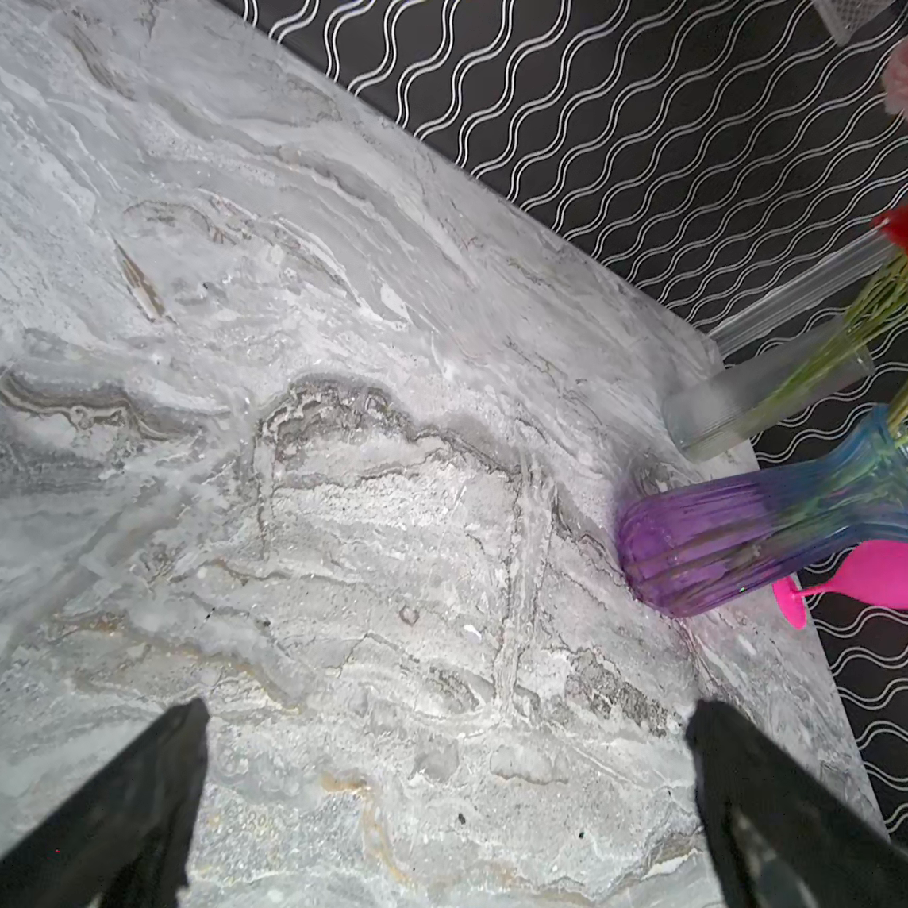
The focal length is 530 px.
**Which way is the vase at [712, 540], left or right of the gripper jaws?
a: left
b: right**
b

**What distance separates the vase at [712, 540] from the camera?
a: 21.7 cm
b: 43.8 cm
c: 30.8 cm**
b

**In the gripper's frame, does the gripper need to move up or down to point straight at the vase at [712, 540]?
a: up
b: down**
b

